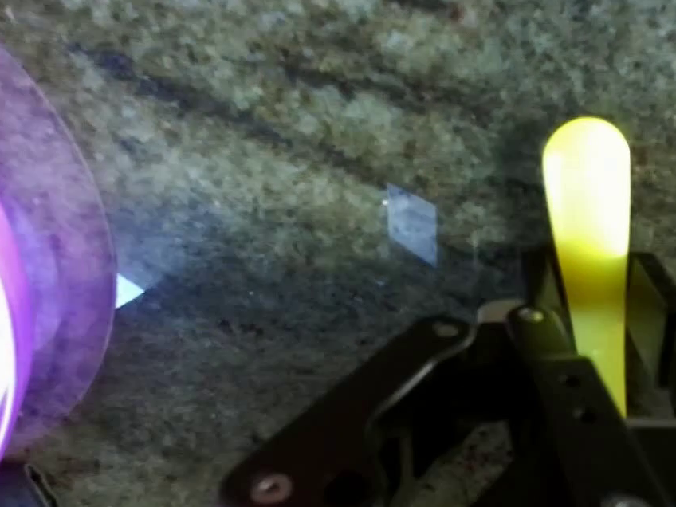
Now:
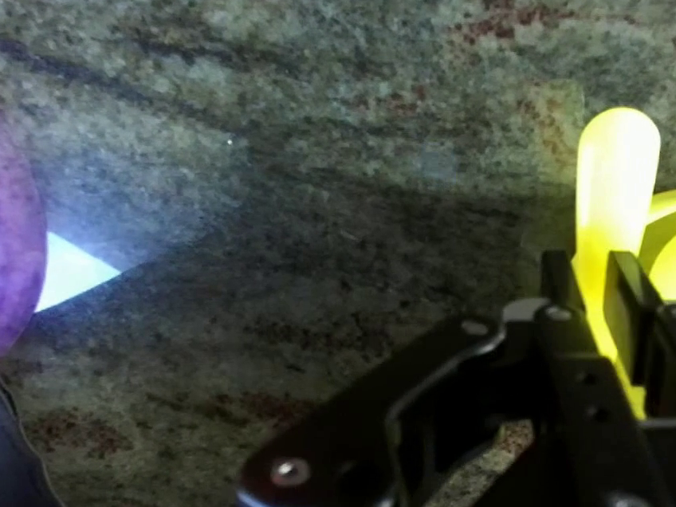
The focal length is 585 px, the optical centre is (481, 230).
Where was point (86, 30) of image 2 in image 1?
[217, 46]
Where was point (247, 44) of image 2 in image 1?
[428, 78]
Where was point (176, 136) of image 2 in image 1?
[316, 191]
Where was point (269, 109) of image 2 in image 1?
[443, 164]
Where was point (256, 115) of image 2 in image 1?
[424, 170]
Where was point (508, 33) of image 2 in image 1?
out of view
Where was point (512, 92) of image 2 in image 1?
out of view
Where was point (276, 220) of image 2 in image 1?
[428, 303]
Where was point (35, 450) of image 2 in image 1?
out of view
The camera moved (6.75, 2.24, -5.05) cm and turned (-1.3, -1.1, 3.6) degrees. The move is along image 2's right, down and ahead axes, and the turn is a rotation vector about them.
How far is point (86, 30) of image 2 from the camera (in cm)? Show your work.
Same point in image 1: (217, 46)
Lens distortion: small
With the camera's turn undone = (217, 46) rotated by (1.3, 1.1, -3.6) degrees = (217, 50)
Disparity in x = 217 − 86 = 131 px
Pixels from centre = 217 − 481 = -264 px
Depth = (focal length × move right − pixels from centre × move ahead) ÷ disparity = (585 × 6.75 − (-264) × (-5.05)) ÷ 131 = (3948.75 − 1333.2) ÷ 131 = 2615.55 ÷ 131 = 20.0 cm
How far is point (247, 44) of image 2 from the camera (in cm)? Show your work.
Same point in image 1: (428, 78)
Lens distortion: small
With the camera's turn undone = (428, 78) rotated by (1.3, 1.1, -3.6) degrees = (429, 67)
Disparity in x = 429 − 247 = 182 px
Pixels from centre = 429 − 481 = -52 px
Depth = (focal length × move right − pixels from centre × move ahead) ÷ disparity = (585 × 6.75 − (-52) × (-5.05)) ÷ 182 = (3948.75 − 262.6) ÷ 182 = 3686.15 ÷ 182 = 20.3 cm
